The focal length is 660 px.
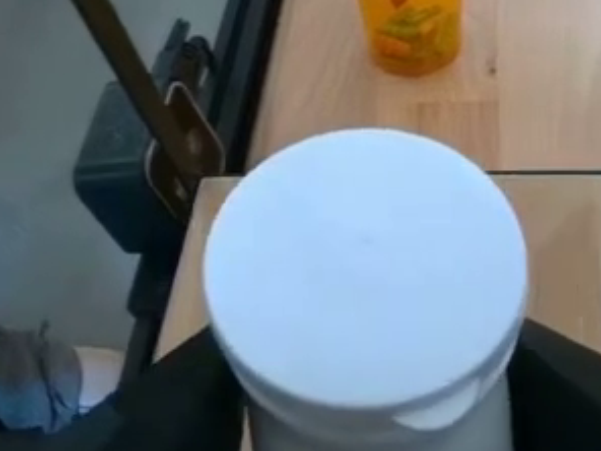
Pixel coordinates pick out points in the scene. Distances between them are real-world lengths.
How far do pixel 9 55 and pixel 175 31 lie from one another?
1.71 m

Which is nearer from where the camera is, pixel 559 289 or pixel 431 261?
pixel 431 261

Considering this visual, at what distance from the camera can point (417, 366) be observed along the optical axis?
0.234 ft

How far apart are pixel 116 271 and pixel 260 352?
4.148 feet

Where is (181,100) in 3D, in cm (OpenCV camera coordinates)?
(-3.9, -4.1, 21.8)

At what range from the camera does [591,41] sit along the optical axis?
25.8 centimetres

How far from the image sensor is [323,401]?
70 mm

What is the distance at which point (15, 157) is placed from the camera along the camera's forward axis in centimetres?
152.8

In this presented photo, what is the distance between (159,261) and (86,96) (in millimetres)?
1473

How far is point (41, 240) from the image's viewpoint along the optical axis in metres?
1.37

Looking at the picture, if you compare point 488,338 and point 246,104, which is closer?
point 488,338

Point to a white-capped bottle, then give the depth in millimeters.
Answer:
[372, 340], 73 millimeters

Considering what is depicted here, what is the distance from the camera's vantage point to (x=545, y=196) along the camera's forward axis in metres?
0.17

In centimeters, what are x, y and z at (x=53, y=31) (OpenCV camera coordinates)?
(-65.7, -51.8, 176.3)

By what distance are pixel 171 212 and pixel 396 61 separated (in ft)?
0.39

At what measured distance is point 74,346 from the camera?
1.20m

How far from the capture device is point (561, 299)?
0.16m

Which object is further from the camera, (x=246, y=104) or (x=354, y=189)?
(x=246, y=104)
